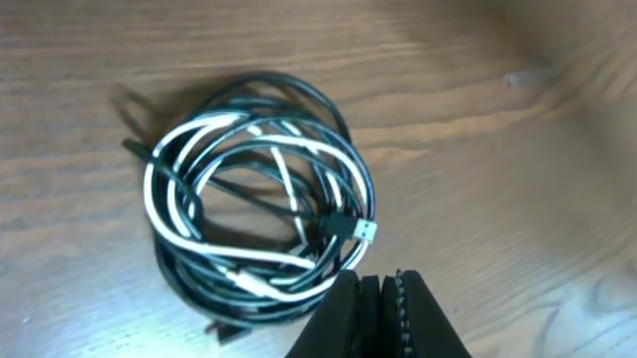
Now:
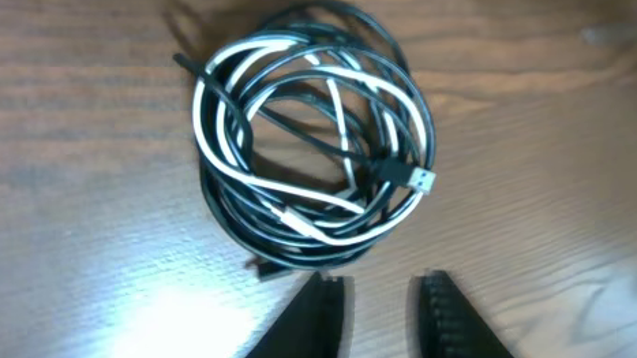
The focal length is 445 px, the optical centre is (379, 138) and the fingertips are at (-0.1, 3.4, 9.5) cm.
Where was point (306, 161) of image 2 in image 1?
[258, 223]
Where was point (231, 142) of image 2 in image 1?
[183, 216]
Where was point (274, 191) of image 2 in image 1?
[228, 257]
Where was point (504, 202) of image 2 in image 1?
[450, 240]
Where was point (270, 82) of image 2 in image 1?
[217, 155]
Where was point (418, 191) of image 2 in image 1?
[363, 241]
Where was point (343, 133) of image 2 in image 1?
[290, 193]
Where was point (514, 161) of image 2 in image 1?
[456, 201]
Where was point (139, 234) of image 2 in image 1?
[98, 312]
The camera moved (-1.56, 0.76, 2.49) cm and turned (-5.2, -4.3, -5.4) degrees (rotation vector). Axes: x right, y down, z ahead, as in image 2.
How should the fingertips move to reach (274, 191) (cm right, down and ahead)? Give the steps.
Match in image 1: (228, 257)
Lens distortion: small, but there's too little parallax to triangulate reliably
Depth by eye ≈ 24.6 cm
Right of the camera = (x − centre x) × depth ÷ focal length = (274 − 379) × 24.6 ÷ 445 = -5.8 cm
Down from the camera = (y − centre y) × depth ÷ focal length = (191 − 138) × 24.6 ÷ 445 = 2.9 cm
From the fingertips = (right, down, depth) − fingertips = (-5.8, 2.9, 24.6) − (-0.1, 3.4, 9.5) = (-5.7, -0.5, 15.1) cm
Would the fingertips close on that exact spot? no
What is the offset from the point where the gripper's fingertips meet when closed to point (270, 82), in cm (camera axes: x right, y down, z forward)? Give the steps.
Match in image 1: (217, 155)
Lens distortion: small
Without the rotation = (217, 155) rotated by (5.2, 4.3, 5.4) degrees = (255, 101)
Parallax in y = 101 − 82 = 19 px
Pixels from centre = 101 − 138 = -37 px
Depth = (focal length × move down − pixels from centre × move ahead) ÷ parallax = (445 × 0.76 − (-37) × 2.49) ÷ 19 = (338.2 − (-92.13)) ÷ 19 = 430.33 ÷ 19 = 22.6 cm
Right of the camera = (x − centre x) × depth ÷ focal length = (270 − 379) × 22.6 ÷ 445 = -5.5 cm
Down from the camera = (y − centre y) × depth ÷ focal length = (82 − 138) × 22.6 ÷ 445 = -2.8 cm
From the fingertips = (right, down, depth) − fingertips = (-5.5, -2.8, 22.6) − (-0.1, 3.4, 9.5) = (-5.4, -6.2, 13.1) cm
Would the fingertips close on that exact spot? no
